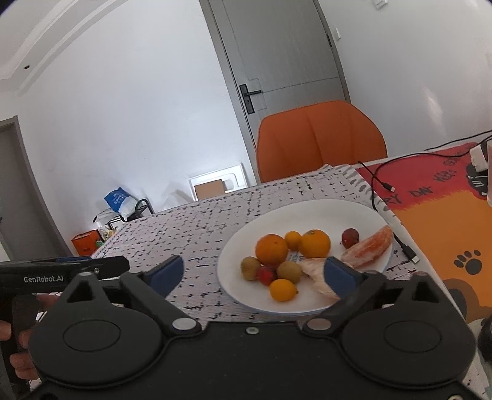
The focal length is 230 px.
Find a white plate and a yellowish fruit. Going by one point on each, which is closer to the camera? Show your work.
White plate: at (332, 217), depth: about 31.2 cm
Yellowish fruit: at (282, 289), depth: about 21.8 cm
Depths: 21.8 < 31.2
Answer: yellowish fruit
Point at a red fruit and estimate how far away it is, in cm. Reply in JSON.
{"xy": [351, 235], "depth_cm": 25.5}
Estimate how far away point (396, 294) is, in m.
0.071
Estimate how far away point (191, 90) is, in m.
1.587
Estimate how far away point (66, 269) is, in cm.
12.6
